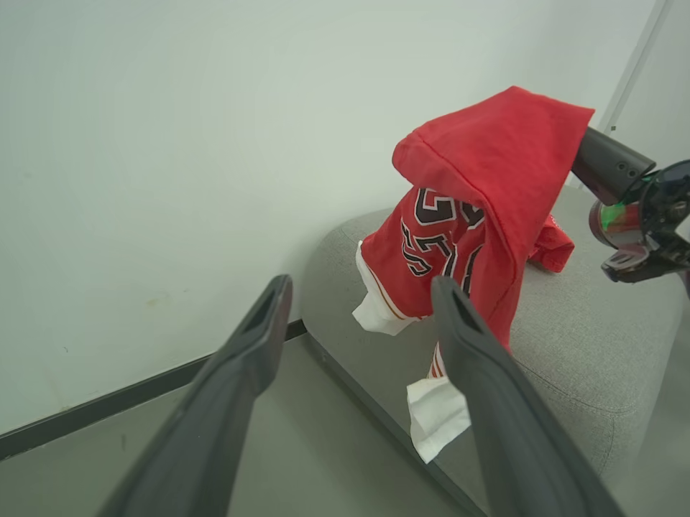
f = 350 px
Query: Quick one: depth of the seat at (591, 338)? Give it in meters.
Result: 0.433 meters from the camera.
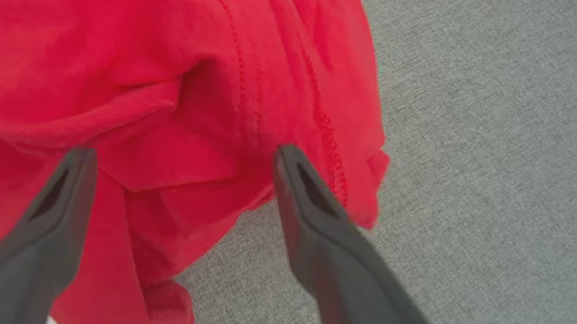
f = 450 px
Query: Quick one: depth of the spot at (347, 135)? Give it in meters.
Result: 0.148 meters from the camera.
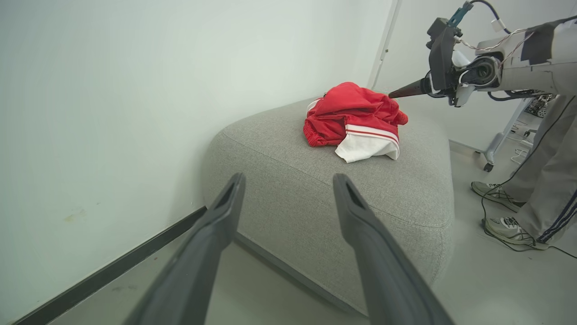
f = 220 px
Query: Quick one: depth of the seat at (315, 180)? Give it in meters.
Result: 0.407 meters from the camera.
